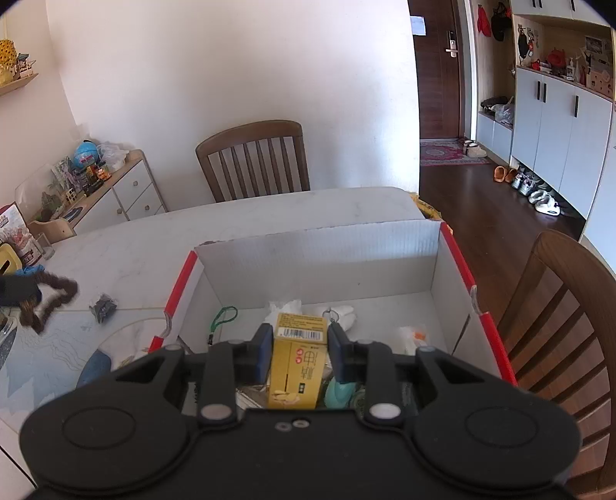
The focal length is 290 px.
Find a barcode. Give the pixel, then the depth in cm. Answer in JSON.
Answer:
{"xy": [300, 334], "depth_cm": 13.8}

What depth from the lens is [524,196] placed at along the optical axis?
1719 mm

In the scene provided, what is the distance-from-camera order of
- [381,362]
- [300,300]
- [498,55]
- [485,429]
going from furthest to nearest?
1. [498,55]
2. [300,300]
3. [381,362]
4. [485,429]

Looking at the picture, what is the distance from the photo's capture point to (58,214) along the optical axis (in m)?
0.84

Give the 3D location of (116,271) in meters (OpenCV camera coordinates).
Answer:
(-0.392, 0.019, 0.514)

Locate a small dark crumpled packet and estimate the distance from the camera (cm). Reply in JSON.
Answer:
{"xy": [102, 307], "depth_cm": 39.9}

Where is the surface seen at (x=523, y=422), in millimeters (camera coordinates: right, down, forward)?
(50, 36, 42)

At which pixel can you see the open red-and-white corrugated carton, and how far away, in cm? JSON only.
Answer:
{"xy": [454, 265], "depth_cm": 24.3}

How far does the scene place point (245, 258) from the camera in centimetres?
32.2

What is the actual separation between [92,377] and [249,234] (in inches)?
14.58

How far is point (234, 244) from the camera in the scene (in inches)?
12.24

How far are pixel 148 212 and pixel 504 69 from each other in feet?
10.74

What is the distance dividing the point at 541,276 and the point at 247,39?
1.23 m

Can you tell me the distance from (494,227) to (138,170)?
6.748 ft

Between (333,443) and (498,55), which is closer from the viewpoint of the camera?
(333,443)

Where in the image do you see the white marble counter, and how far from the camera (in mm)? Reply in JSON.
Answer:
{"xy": [270, 212], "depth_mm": 557}

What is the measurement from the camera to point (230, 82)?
3.279 feet

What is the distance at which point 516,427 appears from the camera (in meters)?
0.04

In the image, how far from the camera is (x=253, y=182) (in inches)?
49.29

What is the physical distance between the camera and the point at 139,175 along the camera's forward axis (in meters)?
1.15

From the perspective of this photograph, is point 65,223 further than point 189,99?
No
